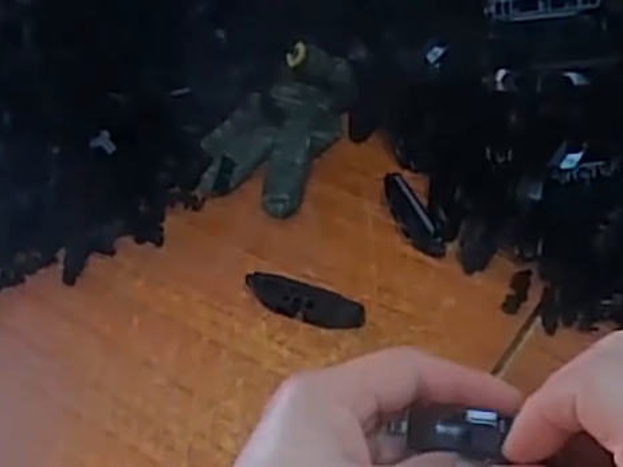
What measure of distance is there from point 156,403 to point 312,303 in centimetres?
11.1

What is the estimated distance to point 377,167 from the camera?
0.640 meters

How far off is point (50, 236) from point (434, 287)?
0.270 meters

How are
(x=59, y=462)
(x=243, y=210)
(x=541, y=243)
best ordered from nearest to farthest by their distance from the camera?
(x=59, y=462) < (x=541, y=243) < (x=243, y=210)

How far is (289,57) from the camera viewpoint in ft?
2.250

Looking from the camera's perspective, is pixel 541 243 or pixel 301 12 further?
pixel 301 12

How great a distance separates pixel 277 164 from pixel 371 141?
0.259ft

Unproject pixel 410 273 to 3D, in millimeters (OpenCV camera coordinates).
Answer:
(64, 26, 555)

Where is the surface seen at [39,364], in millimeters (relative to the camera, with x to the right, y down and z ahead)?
(-169, 82, 527)

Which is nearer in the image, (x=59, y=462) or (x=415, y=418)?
(x=415, y=418)

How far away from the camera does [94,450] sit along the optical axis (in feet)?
1.563

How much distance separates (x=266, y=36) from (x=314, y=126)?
0.114 metres

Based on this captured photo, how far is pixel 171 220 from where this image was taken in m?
0.615

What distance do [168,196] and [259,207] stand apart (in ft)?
0.235

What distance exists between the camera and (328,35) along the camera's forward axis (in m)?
0.710

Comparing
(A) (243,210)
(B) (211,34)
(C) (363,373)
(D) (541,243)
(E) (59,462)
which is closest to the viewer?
(C) (363,373)

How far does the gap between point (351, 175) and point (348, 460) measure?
1.182 ft

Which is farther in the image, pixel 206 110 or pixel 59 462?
pixel 206 110

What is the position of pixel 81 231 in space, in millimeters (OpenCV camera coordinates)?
(-164, -1, 605)

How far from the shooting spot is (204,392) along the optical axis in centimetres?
50.1

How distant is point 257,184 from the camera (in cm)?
63.3

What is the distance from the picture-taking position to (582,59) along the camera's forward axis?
23.00 inches

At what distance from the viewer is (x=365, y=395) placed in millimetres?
316
